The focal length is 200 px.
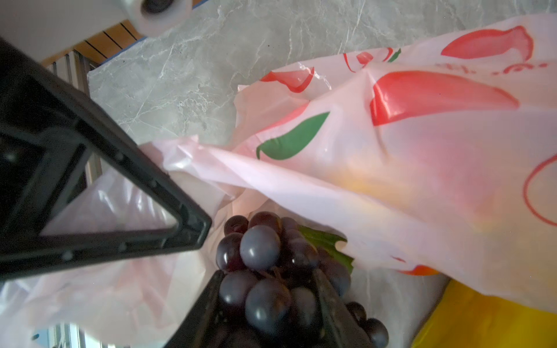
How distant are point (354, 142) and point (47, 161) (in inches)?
4.94

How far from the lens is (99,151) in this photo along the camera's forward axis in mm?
74

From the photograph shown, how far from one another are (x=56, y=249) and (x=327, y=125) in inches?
4.50

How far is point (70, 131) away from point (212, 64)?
0.890ft

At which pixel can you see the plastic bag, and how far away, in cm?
(392,168), 9.0 cm

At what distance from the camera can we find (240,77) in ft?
0.944

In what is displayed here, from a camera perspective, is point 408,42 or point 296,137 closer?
point 296,137

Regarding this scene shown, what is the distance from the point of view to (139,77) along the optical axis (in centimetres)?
32.6

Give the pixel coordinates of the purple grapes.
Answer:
[259, 247]

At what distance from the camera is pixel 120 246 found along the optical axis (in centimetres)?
7.8

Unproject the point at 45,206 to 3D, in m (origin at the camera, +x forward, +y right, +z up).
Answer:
(0.077, -0.089, -0.013)

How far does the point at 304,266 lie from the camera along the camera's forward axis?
0.083 metres

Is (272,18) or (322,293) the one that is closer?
(322,293)

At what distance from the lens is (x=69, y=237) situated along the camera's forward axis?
7.3 centimetres

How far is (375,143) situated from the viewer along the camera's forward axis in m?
0.089

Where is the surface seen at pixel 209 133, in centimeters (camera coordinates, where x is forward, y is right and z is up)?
(27.5, -8.9, 4.8)

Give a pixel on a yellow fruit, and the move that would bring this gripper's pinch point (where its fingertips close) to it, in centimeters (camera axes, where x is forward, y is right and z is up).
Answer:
(481, 318), offset (3.2, 13.5, -4.0)

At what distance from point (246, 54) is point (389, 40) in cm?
19.7

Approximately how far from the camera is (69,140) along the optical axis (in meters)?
0.075

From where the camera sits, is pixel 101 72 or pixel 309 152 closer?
pixel 309 152
